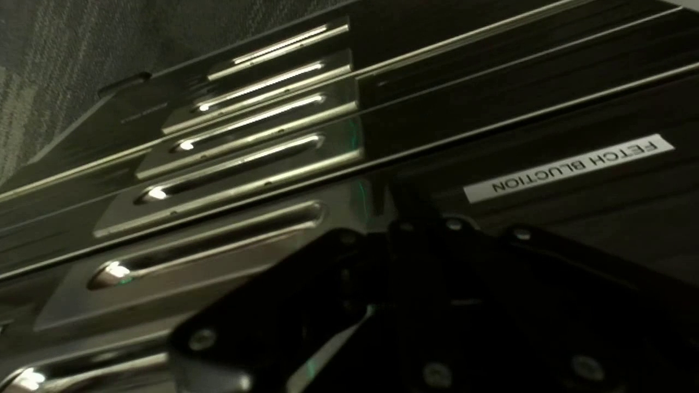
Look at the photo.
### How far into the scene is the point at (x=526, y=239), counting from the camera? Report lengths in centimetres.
Maybe 11.7 centimetres.

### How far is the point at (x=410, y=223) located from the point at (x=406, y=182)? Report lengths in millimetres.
roughly 60 millimetres

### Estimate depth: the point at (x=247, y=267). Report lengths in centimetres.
The point at (x=247, y=267) sits about 18.1 centimetres away.

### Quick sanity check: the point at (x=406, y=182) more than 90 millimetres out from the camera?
yes

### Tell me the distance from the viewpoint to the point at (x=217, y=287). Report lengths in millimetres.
It's about 178 millimetres away.

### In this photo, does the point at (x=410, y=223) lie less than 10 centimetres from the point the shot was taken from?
no

